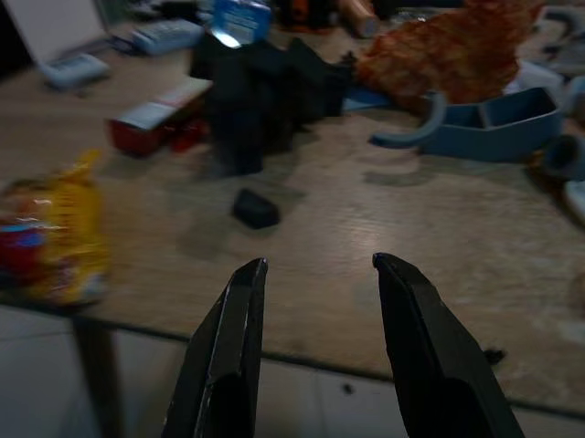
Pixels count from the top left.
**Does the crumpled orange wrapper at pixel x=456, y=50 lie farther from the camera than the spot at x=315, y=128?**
No

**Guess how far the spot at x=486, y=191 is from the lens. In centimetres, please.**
I'd say 29.3 cm.

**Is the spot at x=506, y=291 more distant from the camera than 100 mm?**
Yes

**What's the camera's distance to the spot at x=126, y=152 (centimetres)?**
Approximately 35.5 cm.

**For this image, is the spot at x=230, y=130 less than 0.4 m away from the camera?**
Yes

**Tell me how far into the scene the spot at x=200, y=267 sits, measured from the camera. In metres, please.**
The depth is 0.242 m.

